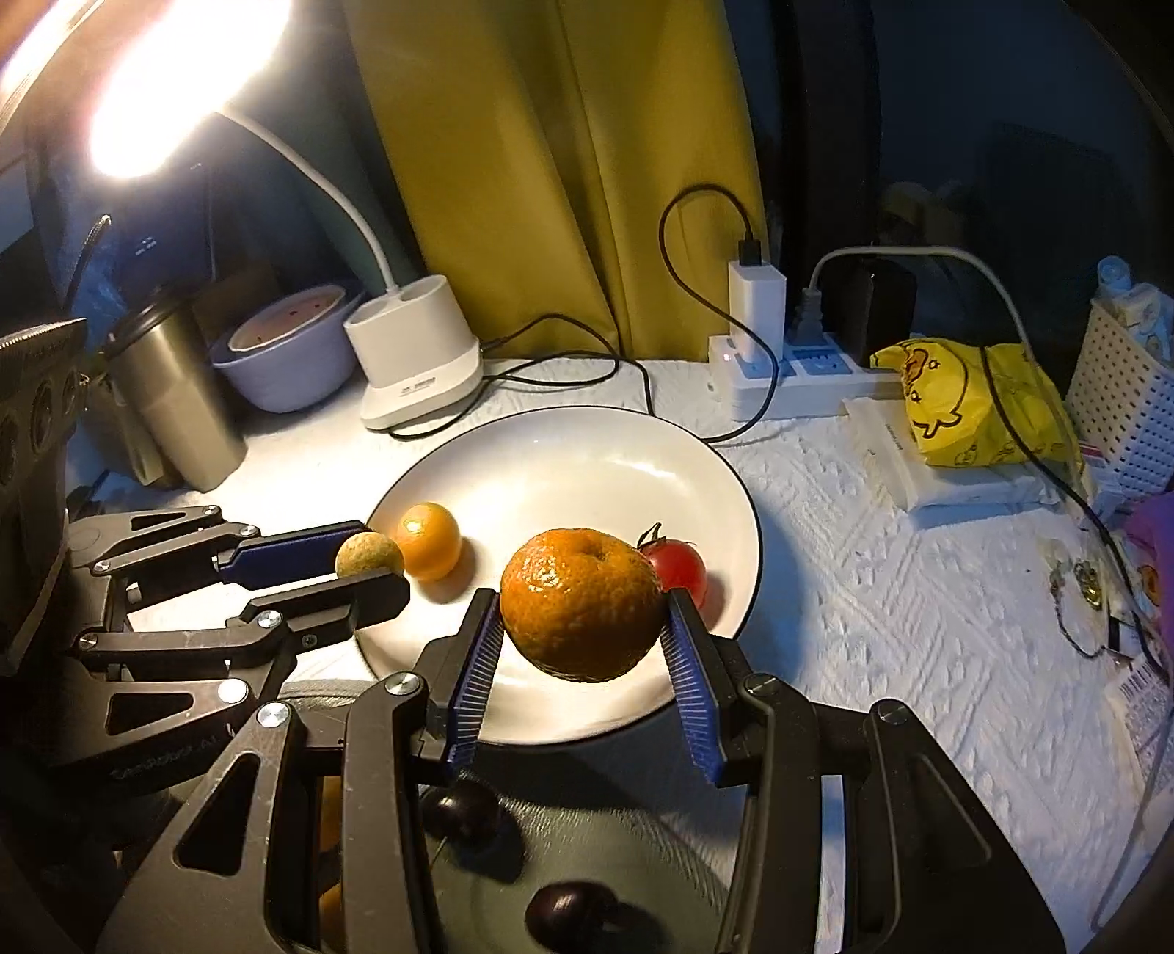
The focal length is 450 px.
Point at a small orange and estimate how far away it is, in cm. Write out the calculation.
Pixel: (430, 541)
Opposite edges: (414, 504), (444, 579)
Apparent size = sqrt((444 - 414)**2 + (579 - 504)**2) = 81 px
True size ~ 3.7 cm
Distance = focal length * true size / apparent size = 450 * 3.7 / 81 = 20.6 cm
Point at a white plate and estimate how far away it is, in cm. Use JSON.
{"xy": [588, 463], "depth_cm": 24.1}
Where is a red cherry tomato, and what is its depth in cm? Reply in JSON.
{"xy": [679, 569], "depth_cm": 16.1}
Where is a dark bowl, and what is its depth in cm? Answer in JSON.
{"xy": [624, 867], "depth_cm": 10.7}
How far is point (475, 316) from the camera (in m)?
0.352
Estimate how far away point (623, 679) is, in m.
0.156
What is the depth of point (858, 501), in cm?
20.6
